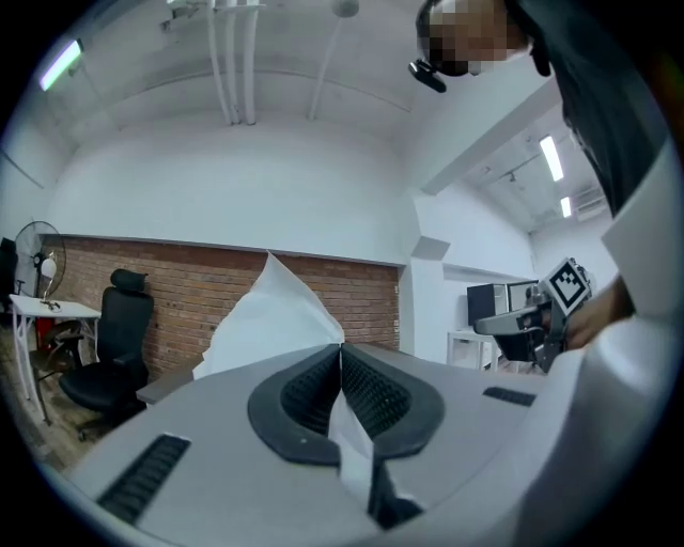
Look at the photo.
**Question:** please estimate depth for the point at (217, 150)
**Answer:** 105.1 cm

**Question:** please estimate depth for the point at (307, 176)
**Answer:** 125.5 cm

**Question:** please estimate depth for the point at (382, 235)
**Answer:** 136.1 cm

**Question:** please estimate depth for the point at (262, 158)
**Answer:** 116.5 cm

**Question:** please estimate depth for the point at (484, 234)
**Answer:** 195.8 cm

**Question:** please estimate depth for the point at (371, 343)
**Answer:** 125.6 cm

